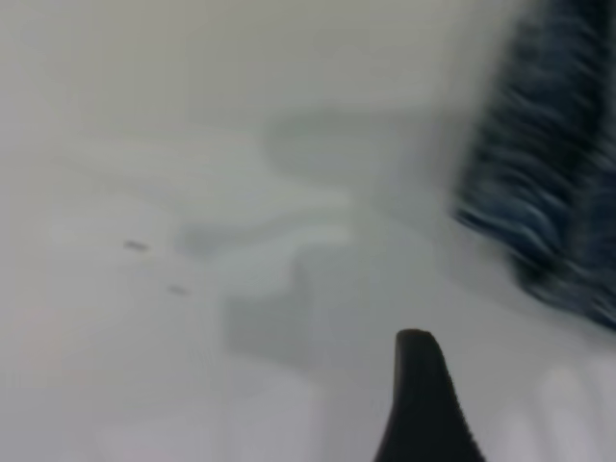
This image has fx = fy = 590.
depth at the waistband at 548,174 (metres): 0.219
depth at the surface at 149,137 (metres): 0.234
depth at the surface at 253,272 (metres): 0.226
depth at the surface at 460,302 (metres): 0.220
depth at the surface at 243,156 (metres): 0.232
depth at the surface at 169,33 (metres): 0.238
